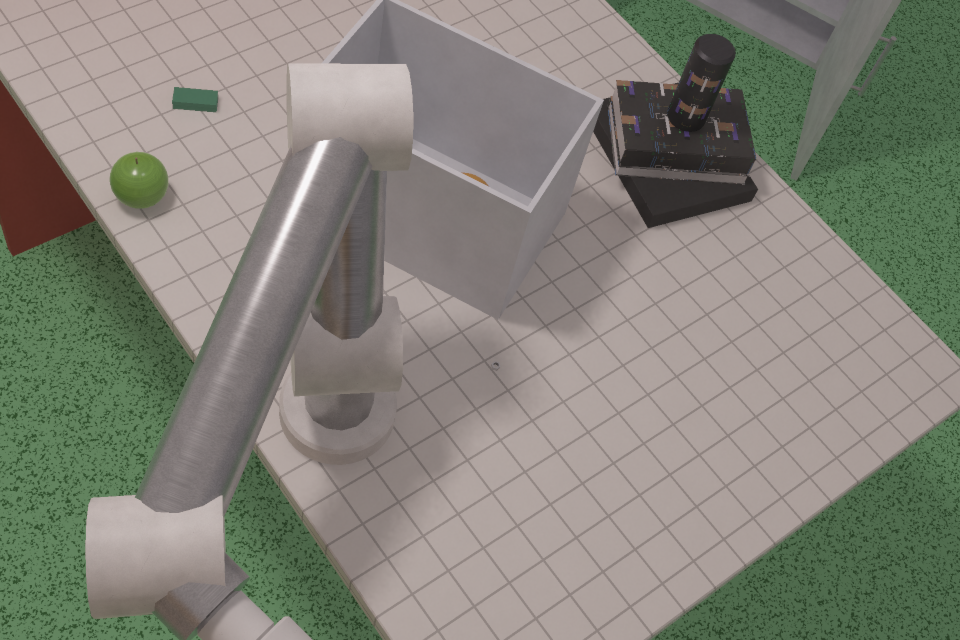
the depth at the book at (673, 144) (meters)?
About 1.61 m.
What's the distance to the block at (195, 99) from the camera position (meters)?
About 1.61 m.
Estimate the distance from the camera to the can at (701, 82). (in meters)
About 1.54 m.
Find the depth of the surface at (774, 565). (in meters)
About 2.12 m.
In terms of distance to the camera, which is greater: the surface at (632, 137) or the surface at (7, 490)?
The surface at (7, 490).
